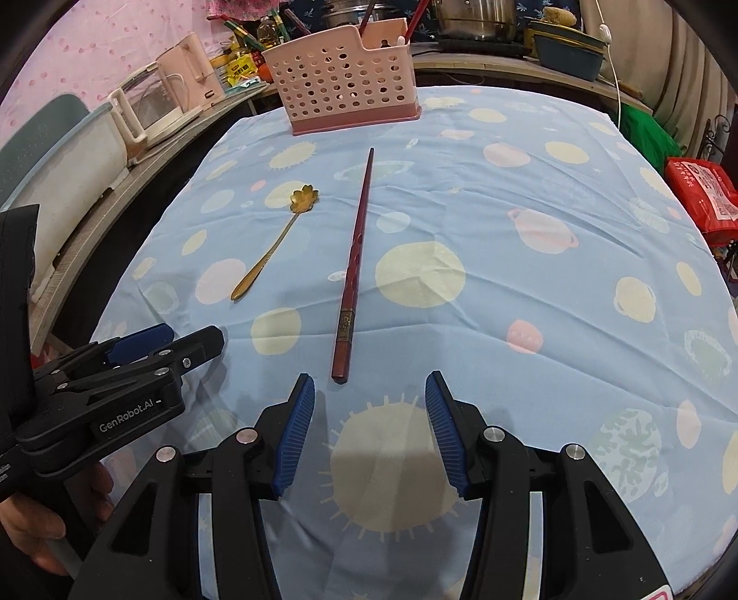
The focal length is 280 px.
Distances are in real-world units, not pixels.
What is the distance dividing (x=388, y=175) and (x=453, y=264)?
119 millimetres

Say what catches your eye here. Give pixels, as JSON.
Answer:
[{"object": "red bag", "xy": [701, 194]}, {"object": "pink kettle", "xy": [184, 83]}, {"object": "blue tub", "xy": [567, 50]}]

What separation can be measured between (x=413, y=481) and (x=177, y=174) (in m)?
0.79

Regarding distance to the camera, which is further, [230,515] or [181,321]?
[181,321]

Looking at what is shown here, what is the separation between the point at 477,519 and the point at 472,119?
0.39 metres

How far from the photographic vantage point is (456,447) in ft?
0.25

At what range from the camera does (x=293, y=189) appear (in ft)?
0.83

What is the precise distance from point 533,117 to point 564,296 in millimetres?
305

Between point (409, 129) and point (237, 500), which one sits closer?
point (237, 500)

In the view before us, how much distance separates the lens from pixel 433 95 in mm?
354

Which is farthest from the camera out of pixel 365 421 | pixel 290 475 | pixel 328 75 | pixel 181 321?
pixel 328 75

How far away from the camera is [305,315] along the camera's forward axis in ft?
0.55

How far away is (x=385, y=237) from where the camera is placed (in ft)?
0.62

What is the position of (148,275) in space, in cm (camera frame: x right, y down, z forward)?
(-24.3, -3.8, 24.2)

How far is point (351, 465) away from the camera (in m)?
0.12

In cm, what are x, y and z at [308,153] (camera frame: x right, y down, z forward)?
(-7.3, -18.4, 29.6)

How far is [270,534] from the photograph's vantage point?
10.1cm

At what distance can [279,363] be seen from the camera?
0.501 feet
